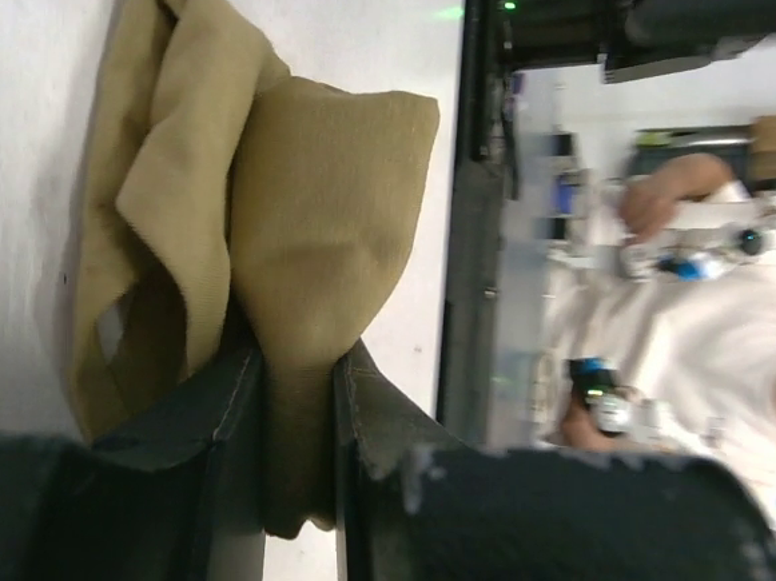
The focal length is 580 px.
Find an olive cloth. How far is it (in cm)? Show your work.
Pixel: (257, 167)
Edge pixels: (85, 205), (389, 293)
Apparent size = sqrt((389 - 85)^2 + (293 - 205)^2) = 316 px
Actual size ≈ 6.1 cm
Distance = focal length * actual size / apparent size = 580 * 6.1 / 316 = 11.2 cm
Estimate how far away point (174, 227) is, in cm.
9.7
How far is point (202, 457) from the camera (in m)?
0.064
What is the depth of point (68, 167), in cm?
9.7
